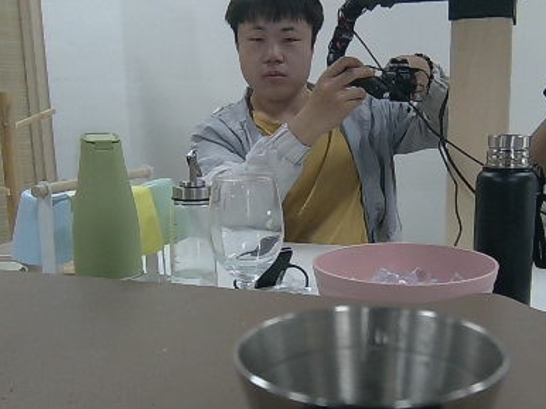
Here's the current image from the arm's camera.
Q: Could you work out the distance between pixel (522, 229) and pixel (81, 238), in m?
A: 0.49 m.
Q: Could you work out the distance between pixel (111, 7) and pixel (3, 61), in m?
A: 0.94 m.
Q: Could you work out the distance between pixel (150, 218) and pixel (391, 228), in m?
A: 0.74 m.
Q: Depth estimate for pixel (340, 27), please. I need it in m.
A: 1.26 m.
